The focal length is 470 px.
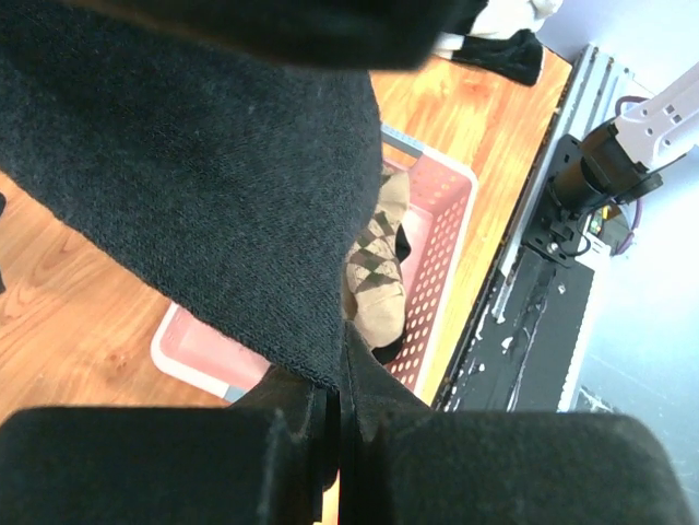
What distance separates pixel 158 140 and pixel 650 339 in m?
0.659

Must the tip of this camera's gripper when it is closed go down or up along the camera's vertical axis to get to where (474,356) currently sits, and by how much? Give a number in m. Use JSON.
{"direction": "down", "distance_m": 0.080}

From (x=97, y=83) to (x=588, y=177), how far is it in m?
0.579

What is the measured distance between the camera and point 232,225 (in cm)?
8.7

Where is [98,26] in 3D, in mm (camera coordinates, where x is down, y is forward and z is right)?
(-36, 71, -38)

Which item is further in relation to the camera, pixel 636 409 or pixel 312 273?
pixel 636 409

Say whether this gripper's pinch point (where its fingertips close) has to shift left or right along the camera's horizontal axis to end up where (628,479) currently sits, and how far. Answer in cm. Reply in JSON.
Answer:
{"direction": "right", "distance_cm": 2.3}

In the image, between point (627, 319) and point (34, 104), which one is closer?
point (34, 104)

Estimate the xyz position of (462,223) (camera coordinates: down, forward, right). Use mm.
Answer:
(-37, 457, 108)

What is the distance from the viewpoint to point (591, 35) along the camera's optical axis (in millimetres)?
760

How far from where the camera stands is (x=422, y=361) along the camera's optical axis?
0.396m

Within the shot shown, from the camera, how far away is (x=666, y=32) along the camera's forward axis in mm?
710

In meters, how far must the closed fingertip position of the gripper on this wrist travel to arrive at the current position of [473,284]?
0.415

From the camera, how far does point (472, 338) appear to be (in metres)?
0.517

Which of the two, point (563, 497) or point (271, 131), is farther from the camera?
point (271, 131)

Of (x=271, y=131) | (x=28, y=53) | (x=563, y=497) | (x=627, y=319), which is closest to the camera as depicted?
(x=563, y=497)

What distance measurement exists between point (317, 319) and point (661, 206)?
29.31 inches

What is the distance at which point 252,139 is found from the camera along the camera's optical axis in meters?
0.088

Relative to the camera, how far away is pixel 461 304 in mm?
525

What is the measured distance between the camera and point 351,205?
10.5cm

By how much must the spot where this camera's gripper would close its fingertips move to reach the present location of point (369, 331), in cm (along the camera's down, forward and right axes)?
(3.6, 23.5, 2.0)

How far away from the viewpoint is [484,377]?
0.502m

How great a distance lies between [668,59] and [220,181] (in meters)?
0.883

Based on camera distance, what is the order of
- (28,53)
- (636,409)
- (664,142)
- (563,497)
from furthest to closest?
1. (636,409)
2. (664,142)
3. (28,53)
4. (563,497)

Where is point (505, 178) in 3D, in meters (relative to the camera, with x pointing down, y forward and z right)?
(-0.107, 0.610, 0.199)

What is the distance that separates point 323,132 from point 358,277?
0.973 feet
